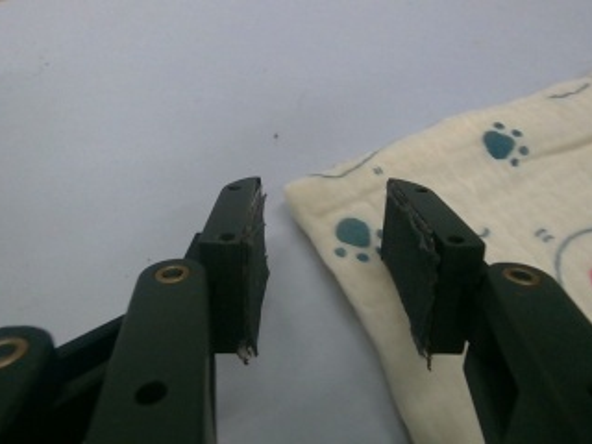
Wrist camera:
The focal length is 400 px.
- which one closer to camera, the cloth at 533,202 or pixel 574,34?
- the cloth at 533,202
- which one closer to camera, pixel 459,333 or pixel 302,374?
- pixel 459,333
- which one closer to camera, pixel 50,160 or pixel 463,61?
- pixel 50,160
